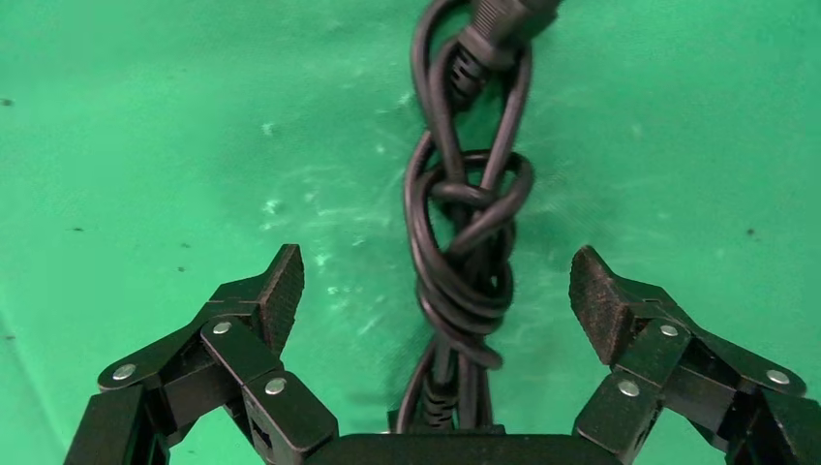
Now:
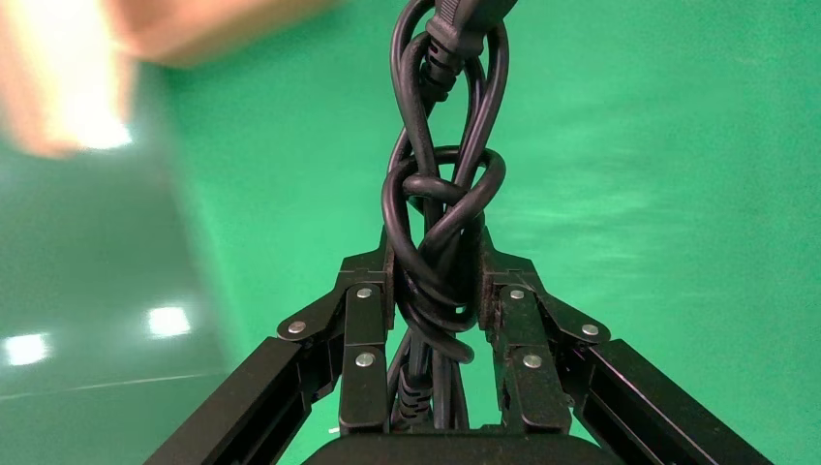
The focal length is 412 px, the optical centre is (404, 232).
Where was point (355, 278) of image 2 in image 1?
on the gripper
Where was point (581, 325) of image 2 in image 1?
on the gripper
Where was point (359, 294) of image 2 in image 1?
on the gripper
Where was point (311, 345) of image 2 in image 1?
on the gripper
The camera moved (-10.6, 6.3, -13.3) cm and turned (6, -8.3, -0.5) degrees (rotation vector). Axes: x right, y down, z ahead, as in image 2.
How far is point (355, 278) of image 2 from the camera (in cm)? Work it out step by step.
Match in image 1: it moves with the camera, so can't triangulate
Estimated depth ≈ 12.9 cm
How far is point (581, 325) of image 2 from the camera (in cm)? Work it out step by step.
Match in image 1: it moves with the camera, so can't triangulate
Estimated depth ≈ 11.0 cm
